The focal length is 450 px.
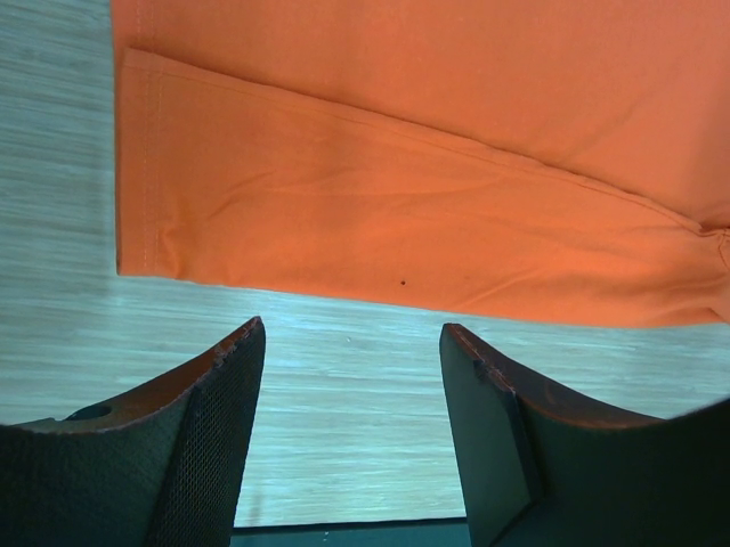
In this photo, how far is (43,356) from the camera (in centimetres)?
25.2

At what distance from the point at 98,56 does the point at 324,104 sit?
0.110 meters

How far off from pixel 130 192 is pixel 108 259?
0.133 feet

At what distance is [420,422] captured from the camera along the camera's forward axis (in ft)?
1.079

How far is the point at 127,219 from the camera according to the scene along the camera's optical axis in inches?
9.27

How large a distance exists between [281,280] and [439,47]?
0.160m

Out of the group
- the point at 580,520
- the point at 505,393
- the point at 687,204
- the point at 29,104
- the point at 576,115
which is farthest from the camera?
the point at 687,204

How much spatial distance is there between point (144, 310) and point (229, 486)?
178mm

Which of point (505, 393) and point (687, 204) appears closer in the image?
point (505, 393)

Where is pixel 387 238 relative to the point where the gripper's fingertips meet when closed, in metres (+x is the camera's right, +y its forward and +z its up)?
(0.016, 0.125, 0.041)

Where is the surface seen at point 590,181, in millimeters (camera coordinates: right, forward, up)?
(148, 293, 62)

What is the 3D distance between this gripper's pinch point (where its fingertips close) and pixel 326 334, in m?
0.142

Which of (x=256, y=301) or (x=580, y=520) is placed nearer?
(x=580, y=520)

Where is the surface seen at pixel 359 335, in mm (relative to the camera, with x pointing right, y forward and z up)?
(-4, 294, -39)

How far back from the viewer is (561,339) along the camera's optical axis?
1.094 feet

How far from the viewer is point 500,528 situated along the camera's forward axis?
9.0cm

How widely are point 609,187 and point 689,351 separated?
0.580 ft

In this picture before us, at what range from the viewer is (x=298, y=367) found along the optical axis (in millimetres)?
291

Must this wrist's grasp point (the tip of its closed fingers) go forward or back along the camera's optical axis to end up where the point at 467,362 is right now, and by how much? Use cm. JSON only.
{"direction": "back", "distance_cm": 3.5}

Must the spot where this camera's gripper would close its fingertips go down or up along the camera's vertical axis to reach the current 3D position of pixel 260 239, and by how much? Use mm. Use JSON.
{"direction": "up", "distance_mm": 39}

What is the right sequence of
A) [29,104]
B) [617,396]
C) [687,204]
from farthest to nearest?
[617,396] → [687,204] → [29,104]

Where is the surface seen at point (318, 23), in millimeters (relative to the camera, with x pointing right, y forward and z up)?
(-24, 228, 130)

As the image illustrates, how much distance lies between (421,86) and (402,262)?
0.104m

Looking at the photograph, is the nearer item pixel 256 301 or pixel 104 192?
pixel 104 192

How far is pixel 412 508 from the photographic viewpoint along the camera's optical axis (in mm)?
356

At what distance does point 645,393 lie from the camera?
1.226 feet

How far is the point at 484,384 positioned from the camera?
0.099m
